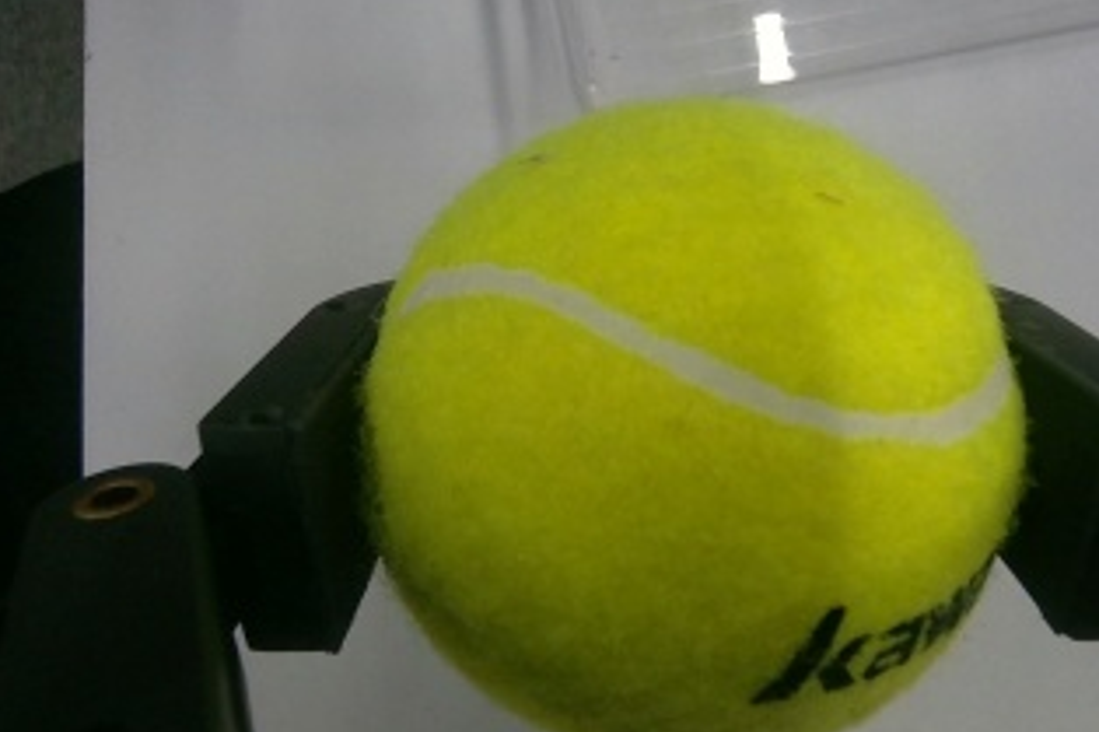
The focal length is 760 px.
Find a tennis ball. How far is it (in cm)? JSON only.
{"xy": [694, 425], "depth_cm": 6.4}
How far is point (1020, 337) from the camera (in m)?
0.090
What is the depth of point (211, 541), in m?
0.067
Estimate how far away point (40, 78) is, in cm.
101.9
